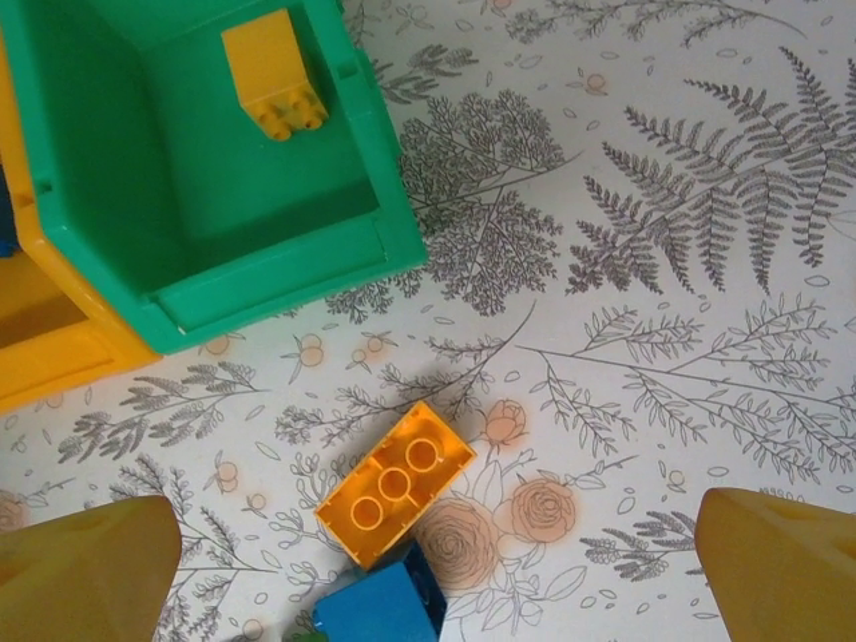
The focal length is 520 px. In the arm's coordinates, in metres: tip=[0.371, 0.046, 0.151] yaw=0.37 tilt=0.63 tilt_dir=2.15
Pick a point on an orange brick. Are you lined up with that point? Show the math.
Orange brick: at (396, 486)
Where the gripper would land, going straight down: (483, 458)
Gap right in the image ≈ -0.035 m
Gap up in the image ≈ -0.009 m
Image right, in the arm's axes = (cos(yaw), sin(yaw)) = (cos(0.37), sin(0.37)) = (0.932, 0.362)
Image up, in the arm's axes = (-sin(yaw), cos(yaw)) = (-0.362, 0.932)
Move = gap right × image right + gap up × image up = -0.035 × (0.932, 0.362) + (-0.009) × (-0.362, 0.932) = (-0.029, -0.021) m
New position = tip + move = (0.371, 0.046) + (-0.029, -0.021) = (0.342, 0.025) m
Length of the move = √((-0.029)² + (-0.021)²) = 0.036 m
Lined up (within 0.02 m)? 0.036 ≥ 0.02, so no
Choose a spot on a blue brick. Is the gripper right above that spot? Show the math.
Blue brick: at (383, 609)
Where the gripper would land, going straight down: (483, 458)
Gap right in the image ≈ -0.037 m
Gap up in the image ≈ -0.052 m
Image right, in the arm's axes = (cos(yaw), sin(yaw)) = (cos(0.37), sin(0.37)) = (0.932, 0.362)
Image up, in the arm's axes = (-sin(yaw), cos(yaw)) = (-0.362, 0.932)
Move = gap right × image right + gap up × image up = -0.037 × (0.932, 0.362) + (-0.052) × (-0.362, 0.932) = (-0.016, -0.062) m
New position = tip + move = (0.371, 0.046) + (-0.016, -0.062) = (0.355, -0.016) m
Length of the move = √((-0.016)² + (-0.062)²) = 0.064 m
Lined up (within 0.02 m)? 0.064 ≥ 0.02, so no
